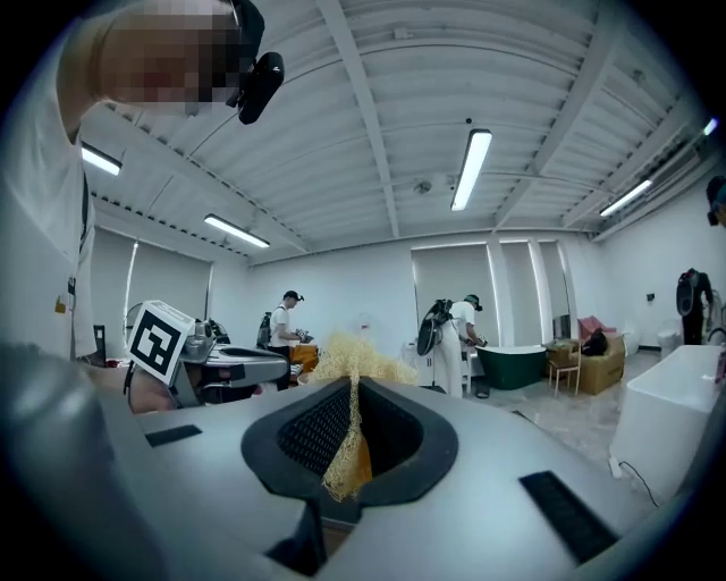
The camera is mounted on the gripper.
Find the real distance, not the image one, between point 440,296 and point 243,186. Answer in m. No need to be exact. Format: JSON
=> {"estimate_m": 3.3}
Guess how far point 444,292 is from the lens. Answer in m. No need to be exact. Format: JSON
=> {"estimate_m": 2.9}
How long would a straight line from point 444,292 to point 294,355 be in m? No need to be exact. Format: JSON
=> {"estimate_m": 2.9}
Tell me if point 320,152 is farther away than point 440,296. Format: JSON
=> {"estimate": false}
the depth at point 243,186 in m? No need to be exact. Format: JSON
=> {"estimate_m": 1.6}
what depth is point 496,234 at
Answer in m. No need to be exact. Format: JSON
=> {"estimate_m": 2.7}
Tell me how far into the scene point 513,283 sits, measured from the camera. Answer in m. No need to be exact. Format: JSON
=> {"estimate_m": 2.6}
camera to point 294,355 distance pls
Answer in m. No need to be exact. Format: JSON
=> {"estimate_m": 2.9}
